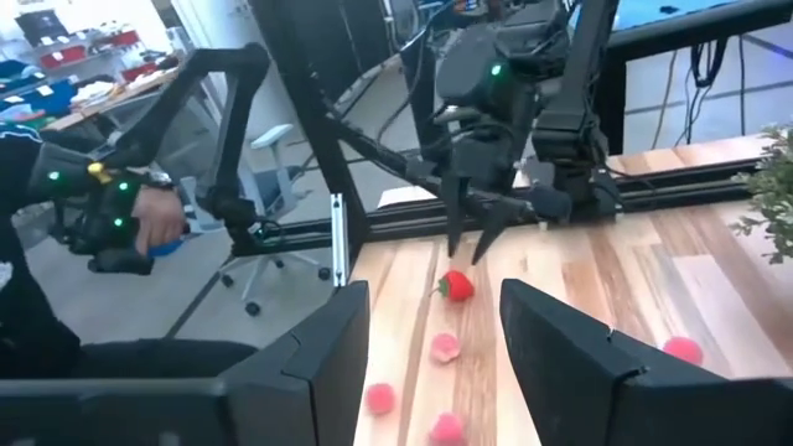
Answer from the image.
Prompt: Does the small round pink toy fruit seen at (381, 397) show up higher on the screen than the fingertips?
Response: no

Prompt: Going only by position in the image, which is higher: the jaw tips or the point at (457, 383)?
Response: the jaw tips

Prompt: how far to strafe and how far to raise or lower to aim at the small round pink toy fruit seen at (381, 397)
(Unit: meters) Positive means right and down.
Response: [-0.029, 0.272]

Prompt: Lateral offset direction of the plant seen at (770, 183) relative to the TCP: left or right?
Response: right

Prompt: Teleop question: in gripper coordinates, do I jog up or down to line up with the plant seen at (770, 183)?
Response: down

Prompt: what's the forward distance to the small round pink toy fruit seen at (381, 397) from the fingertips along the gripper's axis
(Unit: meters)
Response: 0.247

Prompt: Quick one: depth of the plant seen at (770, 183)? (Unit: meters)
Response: 0.363

